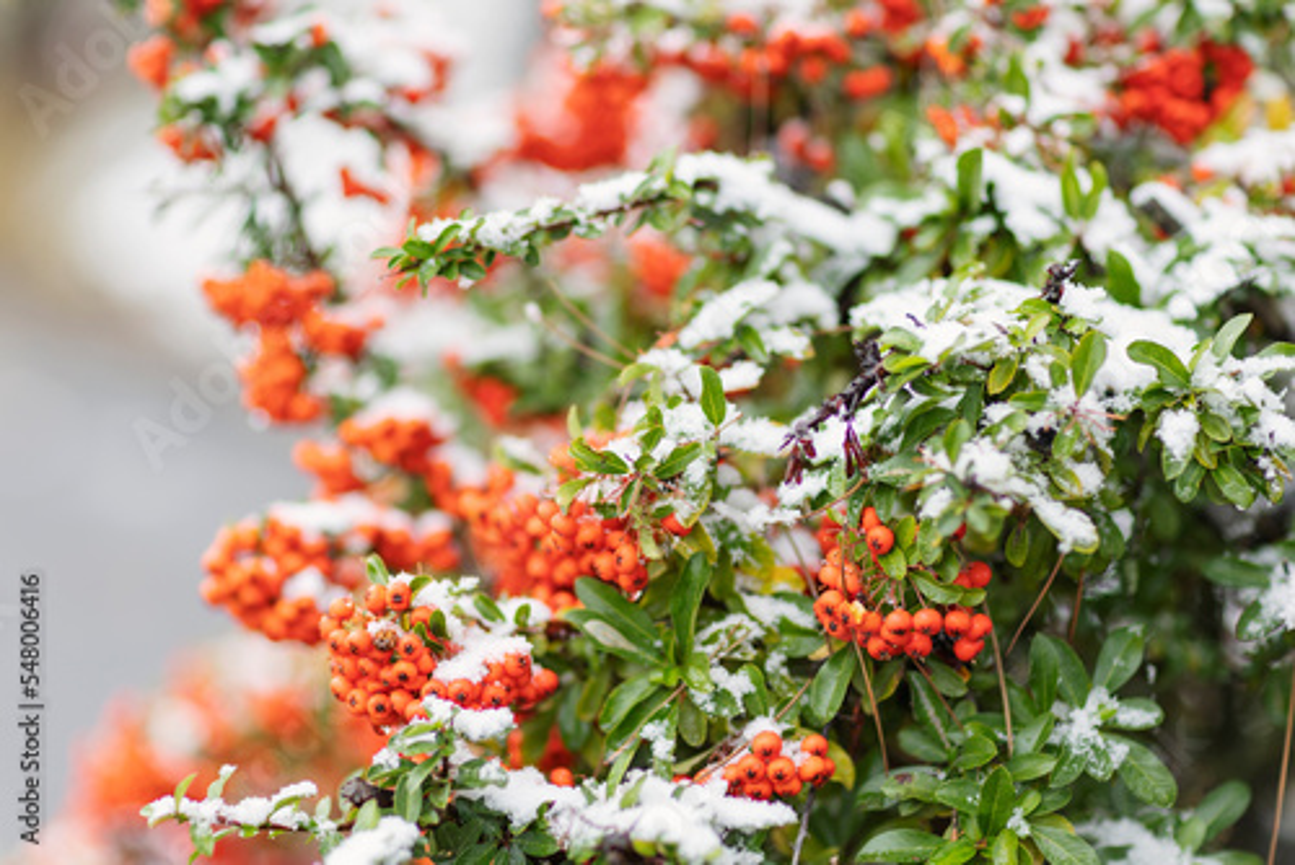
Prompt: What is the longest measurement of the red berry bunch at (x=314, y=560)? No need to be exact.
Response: about 3 in

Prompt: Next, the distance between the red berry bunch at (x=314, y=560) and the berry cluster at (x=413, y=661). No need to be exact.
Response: about 4 in

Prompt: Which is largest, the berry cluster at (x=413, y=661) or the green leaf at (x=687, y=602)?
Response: the berry cluster

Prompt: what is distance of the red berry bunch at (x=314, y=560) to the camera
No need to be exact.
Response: about 18 in

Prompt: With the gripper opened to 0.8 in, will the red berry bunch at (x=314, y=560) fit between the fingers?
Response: no

